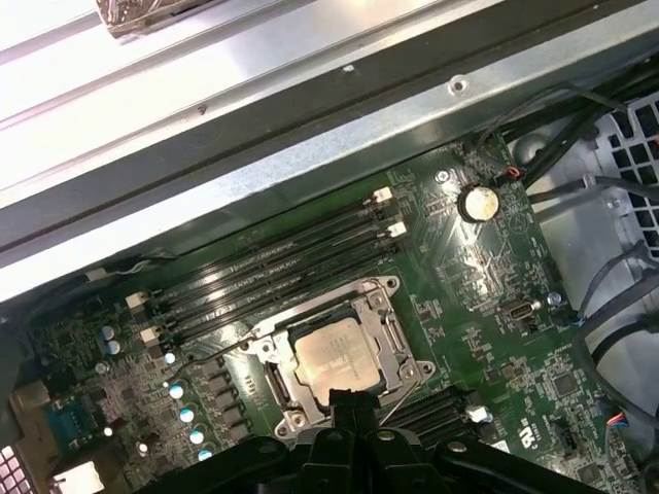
Question: Taking depth into account, what's the distance between the cpu at <332, 360> and the case wall at <310, 154>? Measure in centimetres.
Answer: Looks like 16.8 cm.

Question: What's the depth of the surface at <130, 276> in this frame? Measure in centimetres.
Answer: Looks like 23.5 cm.

Question: In this picture, how far from the camera is the case wall at <310, 154>? Measure in centimetres.
Answer: 9.2 cm or so.

Question: Depth check: which is nearer the camera, the surface at <39, 419> or the surface at <399, 473>?
Answer: the surface at <399, 473>

Question: What distance separates the surface at <292, 59> from the camera? Measure in centimetres.
Answer: Close to 26.5 cm.

Question: Please report the distance between the lens and the cpu at <332, 360>. Measure in centimetres.
Answer: I'd say 23.7 cm.

